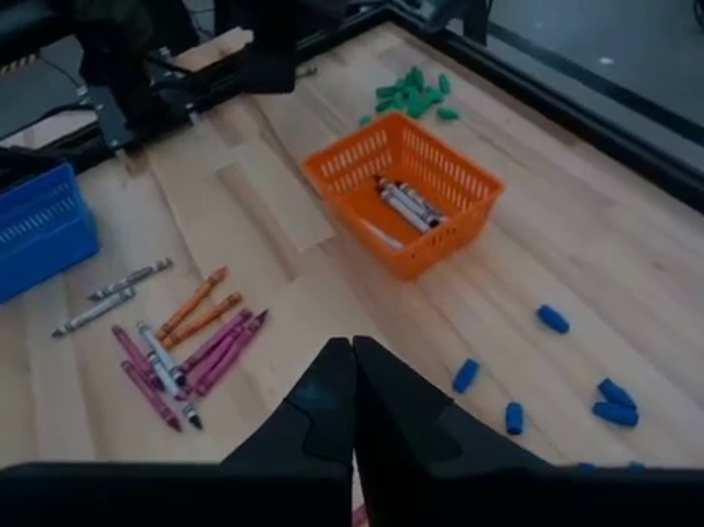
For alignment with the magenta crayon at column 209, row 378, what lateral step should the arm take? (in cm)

left 8.5

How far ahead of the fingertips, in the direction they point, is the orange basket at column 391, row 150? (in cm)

43.0

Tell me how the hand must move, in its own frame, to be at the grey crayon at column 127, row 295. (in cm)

left 18.2, down 14.6, forward 36.8

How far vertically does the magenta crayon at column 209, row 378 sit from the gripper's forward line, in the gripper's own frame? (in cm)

down 17.7

